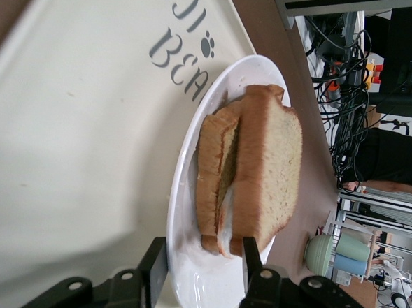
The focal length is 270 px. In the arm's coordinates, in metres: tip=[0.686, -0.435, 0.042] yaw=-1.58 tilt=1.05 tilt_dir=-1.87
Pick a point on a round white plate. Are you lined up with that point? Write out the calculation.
Round white plate: at (199, 279)
Where the gripper would land, going straight down: (154, 230)
Offset right in the picture ~ 0.024 m
Offset up in the picture ~ -0.055 m
Picture right, in the arm's axes = (cos(yaw), sin(yaw)) = (cos(-1.58), sin(-1.58)) = (-0.009, -1.000)
Picture up, in the arm's axes = (-sin(yaw), cos(yaw)) = (1.000, -0.009)
Move = offset right * picture right + offset up * picture up = 0.024 * (-0.009, -1.000) + (-0.055) * (1.000, -0.009) = (-0.055, -0.024) m
New position = tip + move = (0.686, -0.435) + (-0.055, -0.024) = (0.631, -0.459) m
Length of the move = sqrt((-0.055)**2 + (-0.024)**2) = 0.060 m
Lined up (within 0.02 m)? 0.060 >= 0.02, so no
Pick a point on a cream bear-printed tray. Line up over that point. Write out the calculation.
Cream bear-printed tray: at (87, 117)
Where the gripper would land, going straight down: (154, 230)
Offset right in the picture ~ -0.031 m
Offset up in the picture ~ 0.085 m
Picture right, in the arm's axes = (cos(yaw), sin(yaw)) = (cos(-1.58), sin(-1.58)) = (-0.009, -1.000)
Picture up, in the arm's axes = (-sin(yaw), cos(yaw)) = (1.000, -0.009)
Move = offset right * picture right + offset up * picture up = -0.031 * (-0.009, -1.000) + 0.085 * (1.000, -0.009) = (0.085, 0.030) m
New position = tip + move = (0.686, -0.435) + (0.085, 0.030) = (0.771, -0.405) m
Length of the move = sqrt(0.085**2 + 0.030**2) = 0.090 m
Lined up before moving (within 0.02 m)? 0.090 >= 0.02, so no
